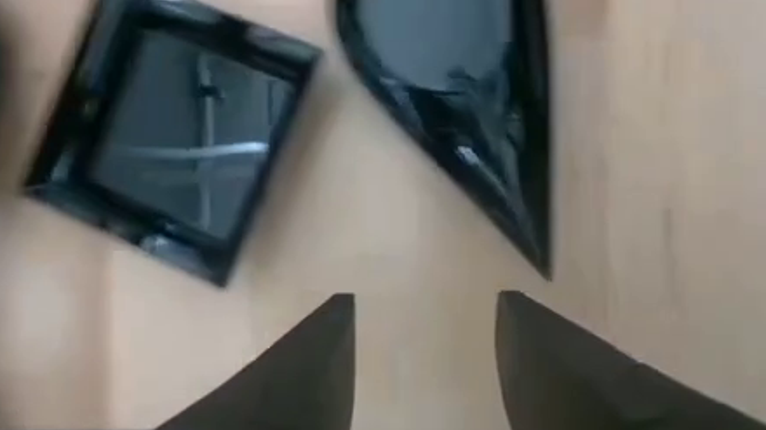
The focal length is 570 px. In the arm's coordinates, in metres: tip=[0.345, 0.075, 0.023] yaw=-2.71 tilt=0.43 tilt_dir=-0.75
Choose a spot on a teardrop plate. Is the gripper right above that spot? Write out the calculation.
Teardrop plate: pixel (453, 60)
Spot straight below the gripper: (441, 296)
Offset right in the image ≈ 0.004 m
Offset up in the image ≈ 0.056 m
Image right, in the arm's axes = (cos(yaw), sin(yaw)) = (cos(-2.71), sin(-2.71)) = (-0.908, -0.418)
Image up, in the arm's axes = (-sin(yaw), cos(yaw)) = (0.418, -0.908)
Move = offset right · image right + offset up · image up = 0.004 · (-0.908, -0.418) + 0.056 · (0.418, -0.908) = (0.020, -0.053) m
New position = tip + move = (0.345, 0.075) + (0.020, -0.053) = (0.365, 0.022) m
Distance to move = √(0.020² + (-0.053)²) = 0.057 m
Lined up (within 0.02 m)? 0.057 ≥ 0.02, so no
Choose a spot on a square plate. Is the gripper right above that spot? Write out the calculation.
Square plate: pixel (173, 122)
Spot straight below the gripper: (441, 296)
Offset right in the image ≈ -0.070 m
Offset up in the image ≈ 0.044 m
Image right, in the arm's axes = (cos(yaw), sin(yaw)) = (cos(-2.71), sin(-2.71)) = (-0.908, -0.418)
Image up, in the arm's axes = (-sin(yaw), cos(yaw)) = (0.418, -0.908)
Move = offset right · image right + offset up · image up = -0.070 · (-0.908, -0.418) + 0.044 · (0.418, -0.908) = (0.082, -0.011) m
New position = tip + move = (0.345, 0.075) + (0.082, -0.011) = (0.427, 0.064) m
Distance to move = √(0.082² + (-0.011)²) = 0.083 m
Lined up (within 0.02 m)? 0.083 ≥ 0.02, so no
